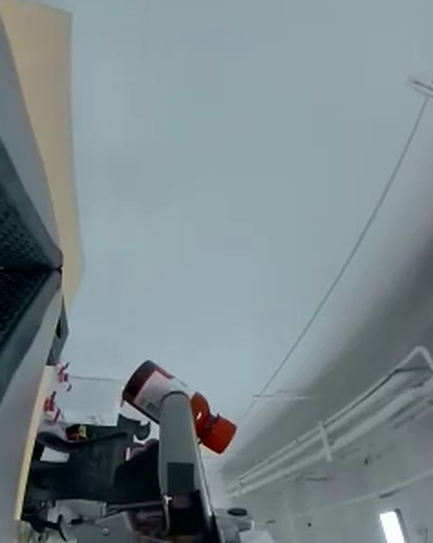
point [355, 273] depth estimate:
1.50 m
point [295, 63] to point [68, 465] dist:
2.08 m
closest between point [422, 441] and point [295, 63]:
point [295, 63]
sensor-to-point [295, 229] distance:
1.26 m
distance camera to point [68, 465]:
1.18 m
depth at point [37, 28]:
0.42 m
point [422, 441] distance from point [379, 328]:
1.38 m
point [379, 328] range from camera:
1.94 m
